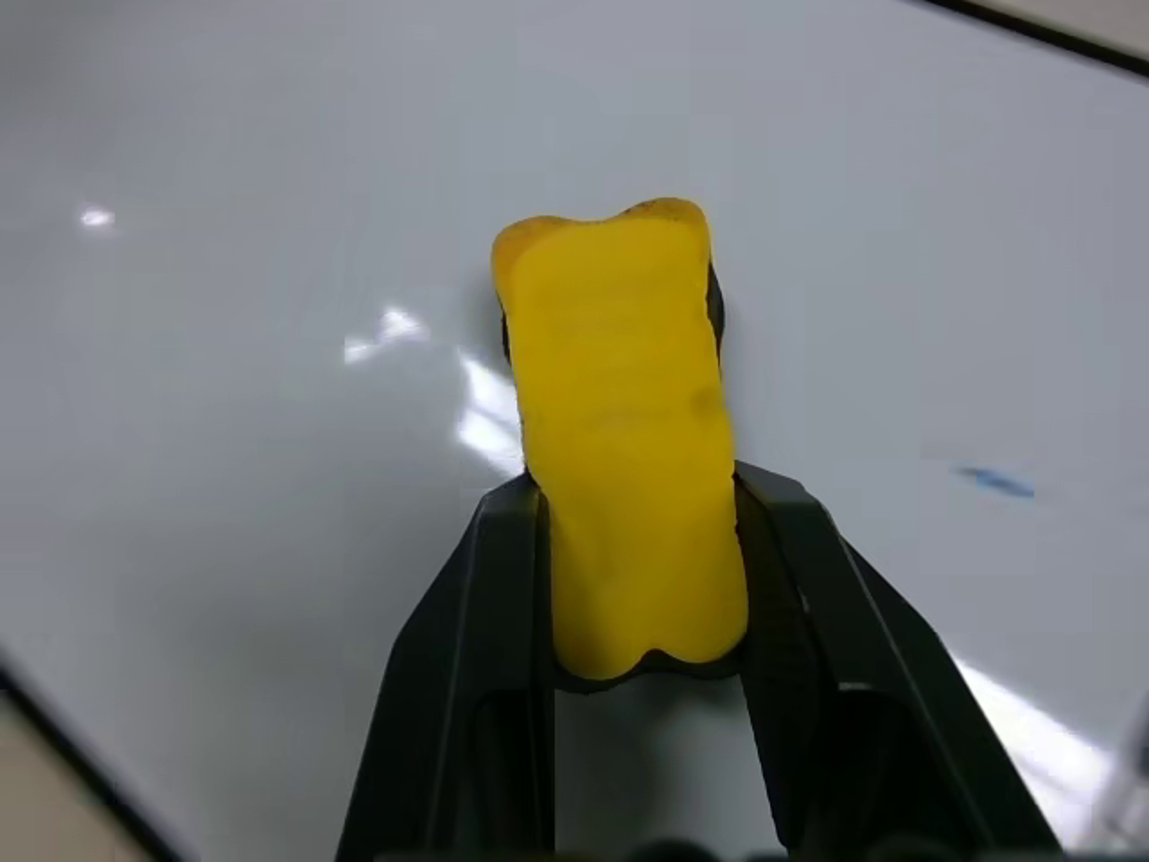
Q: Tell me the width of the small bright yellow block eraser in the real world. I need it in centimetres.
A: 2.8 cm
Q: What would the small bright yellow block eraser measure tip to tip (centimetres)?
A: 6.2 cm
Q: How far does the small bright yellow block eraser lie from the point of view of this shot (centimetres)?
A: 9.3 cm
